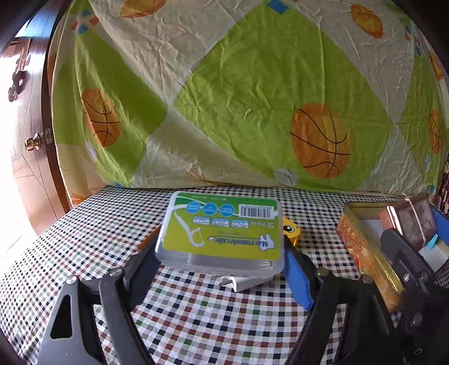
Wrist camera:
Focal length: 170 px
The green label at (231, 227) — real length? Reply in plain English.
around 6.9 centimetres
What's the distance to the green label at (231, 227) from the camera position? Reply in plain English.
I'd estimate 10.1 centimetres.
